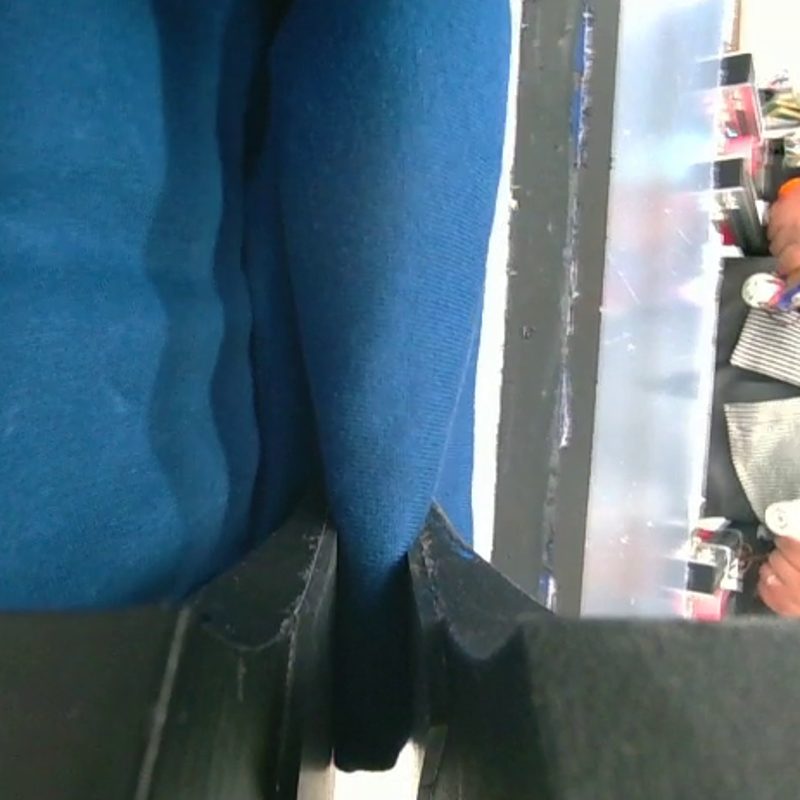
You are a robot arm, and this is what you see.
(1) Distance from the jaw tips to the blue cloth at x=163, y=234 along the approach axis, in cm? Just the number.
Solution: 1.9
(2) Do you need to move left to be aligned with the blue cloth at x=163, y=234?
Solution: Yes
